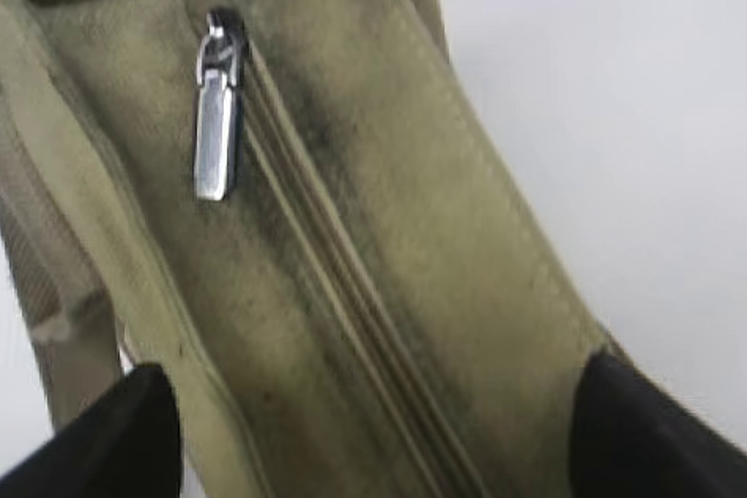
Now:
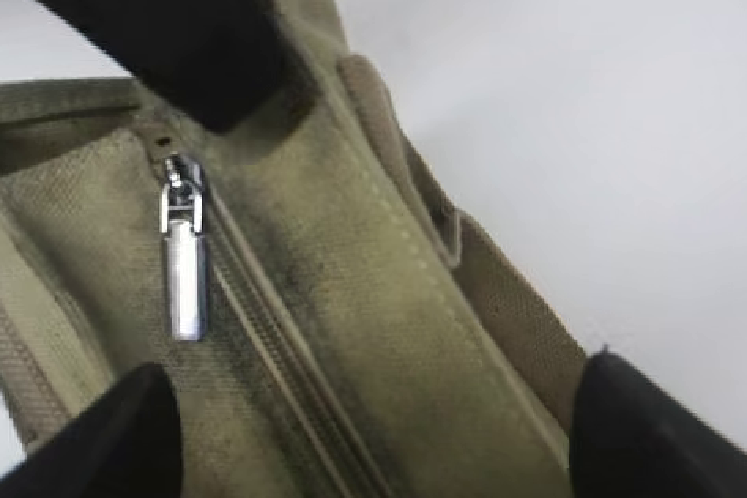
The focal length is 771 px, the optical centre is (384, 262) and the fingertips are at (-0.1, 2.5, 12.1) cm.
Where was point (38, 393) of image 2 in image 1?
[59, 239]
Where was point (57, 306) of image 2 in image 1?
[90, 146]
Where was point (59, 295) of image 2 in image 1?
[92, 134]
